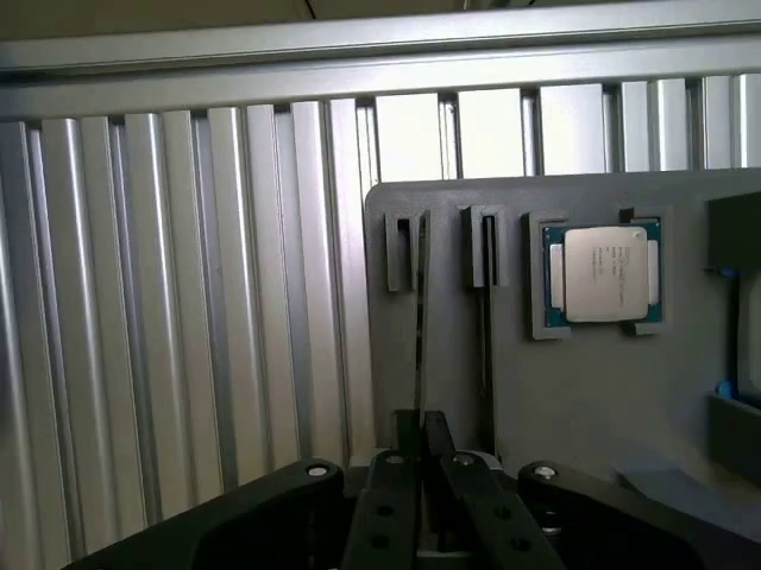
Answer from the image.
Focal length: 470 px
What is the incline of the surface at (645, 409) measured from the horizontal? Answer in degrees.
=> 1
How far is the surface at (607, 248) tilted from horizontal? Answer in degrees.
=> 0
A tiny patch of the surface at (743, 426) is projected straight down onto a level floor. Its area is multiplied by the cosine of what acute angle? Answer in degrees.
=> 88
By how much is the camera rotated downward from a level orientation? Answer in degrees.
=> 89
